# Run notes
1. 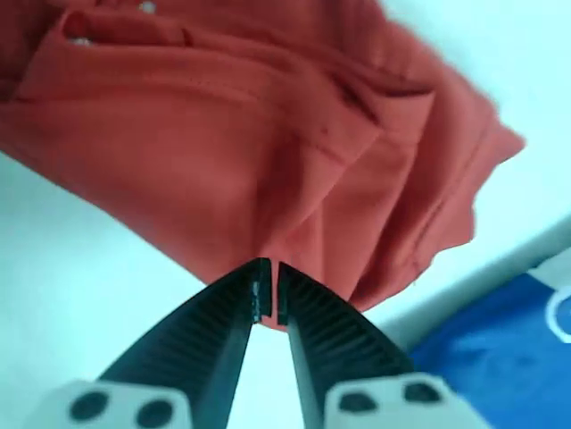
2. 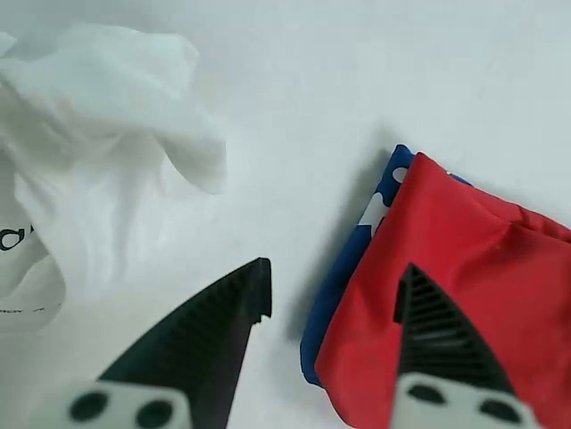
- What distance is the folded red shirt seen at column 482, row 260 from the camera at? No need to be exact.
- 0.24 m.
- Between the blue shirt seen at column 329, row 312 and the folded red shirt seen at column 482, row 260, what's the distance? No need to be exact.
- 0.10 m.
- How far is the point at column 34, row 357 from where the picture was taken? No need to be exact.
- 0.23 m.
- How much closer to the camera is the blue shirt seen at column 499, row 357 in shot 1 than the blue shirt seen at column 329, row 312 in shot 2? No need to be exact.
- 0.07 m.
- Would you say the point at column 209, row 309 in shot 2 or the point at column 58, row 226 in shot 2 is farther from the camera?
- The point at column 58, row 226 in shot 2.
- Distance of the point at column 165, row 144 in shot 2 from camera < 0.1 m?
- No.
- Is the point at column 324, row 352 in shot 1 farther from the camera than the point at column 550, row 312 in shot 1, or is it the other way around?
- The point at column 550, row 312 in shot 1.
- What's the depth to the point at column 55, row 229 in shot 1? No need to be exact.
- 0.17 m.
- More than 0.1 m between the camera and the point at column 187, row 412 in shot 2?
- No.
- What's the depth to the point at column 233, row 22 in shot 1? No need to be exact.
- 0.13 m.
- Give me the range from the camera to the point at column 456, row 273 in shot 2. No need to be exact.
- 0.24 m.
